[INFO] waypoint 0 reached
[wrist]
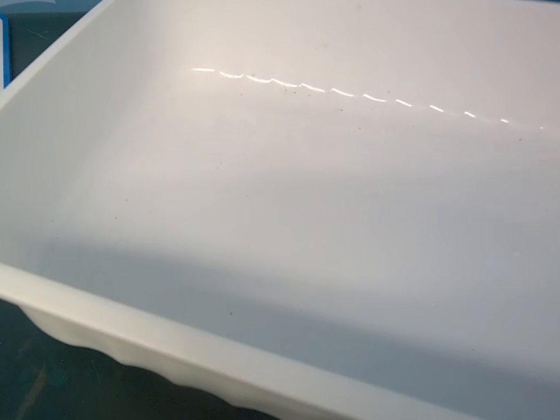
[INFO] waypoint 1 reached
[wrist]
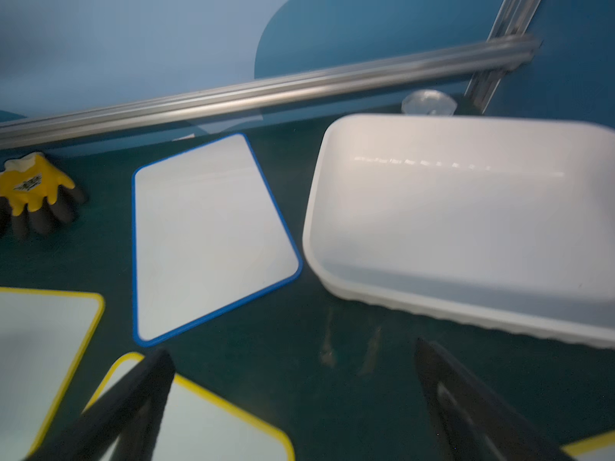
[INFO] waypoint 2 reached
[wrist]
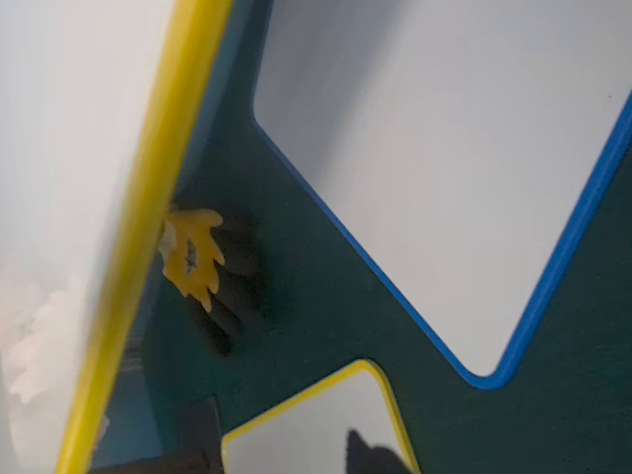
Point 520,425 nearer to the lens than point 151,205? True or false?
false

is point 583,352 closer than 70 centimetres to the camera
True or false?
true

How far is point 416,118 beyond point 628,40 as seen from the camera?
~9.9 centimetres

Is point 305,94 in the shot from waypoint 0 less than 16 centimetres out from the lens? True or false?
false

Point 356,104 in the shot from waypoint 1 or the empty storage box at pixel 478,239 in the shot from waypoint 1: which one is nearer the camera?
the empty storage box at pixel 478,239 in the shot from waypoint 1

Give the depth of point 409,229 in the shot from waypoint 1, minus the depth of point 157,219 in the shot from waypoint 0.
15.8 centimetres

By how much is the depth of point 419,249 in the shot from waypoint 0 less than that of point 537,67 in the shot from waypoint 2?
9.9 centimetres

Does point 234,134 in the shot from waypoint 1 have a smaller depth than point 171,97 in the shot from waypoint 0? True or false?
false

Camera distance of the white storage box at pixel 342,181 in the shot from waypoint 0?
~23.8 centimetres

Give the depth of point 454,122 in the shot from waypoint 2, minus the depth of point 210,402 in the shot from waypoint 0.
20.5 centimetres

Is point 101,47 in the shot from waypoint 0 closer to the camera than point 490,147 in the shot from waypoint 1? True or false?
true

